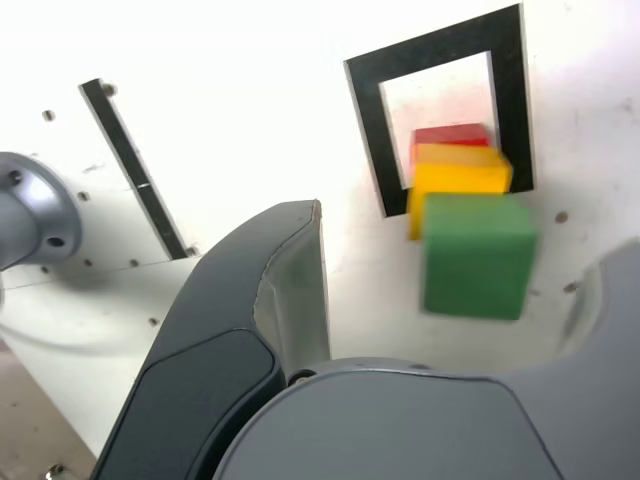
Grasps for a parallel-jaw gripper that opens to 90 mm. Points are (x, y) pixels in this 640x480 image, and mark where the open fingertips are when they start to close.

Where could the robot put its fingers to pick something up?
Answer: [[395, 230], [547, 228]]

